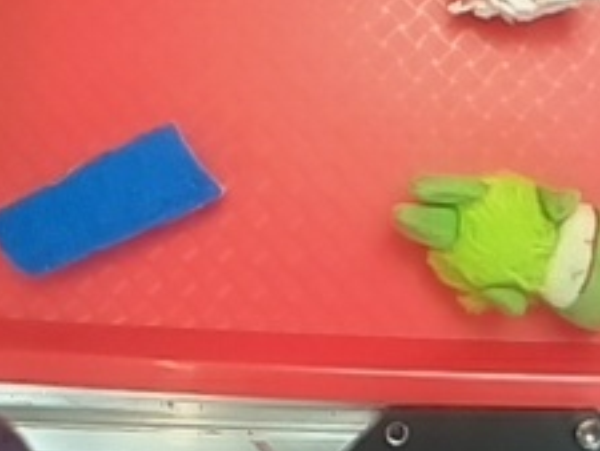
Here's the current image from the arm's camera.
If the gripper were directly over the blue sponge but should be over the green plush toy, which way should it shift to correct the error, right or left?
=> right
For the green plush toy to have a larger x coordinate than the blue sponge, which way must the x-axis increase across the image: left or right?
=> right
